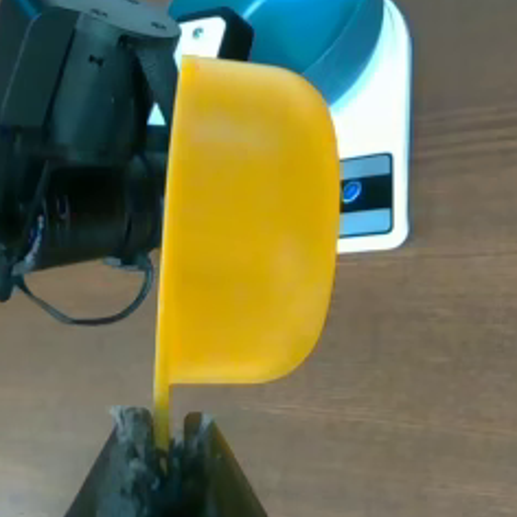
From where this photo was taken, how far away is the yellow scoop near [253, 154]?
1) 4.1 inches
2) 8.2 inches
1)
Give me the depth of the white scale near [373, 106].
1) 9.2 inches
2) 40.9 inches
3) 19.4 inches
3)
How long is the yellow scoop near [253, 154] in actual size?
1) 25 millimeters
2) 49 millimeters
2)
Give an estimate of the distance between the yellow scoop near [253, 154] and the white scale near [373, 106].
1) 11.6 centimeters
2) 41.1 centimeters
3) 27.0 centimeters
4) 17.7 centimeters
2)
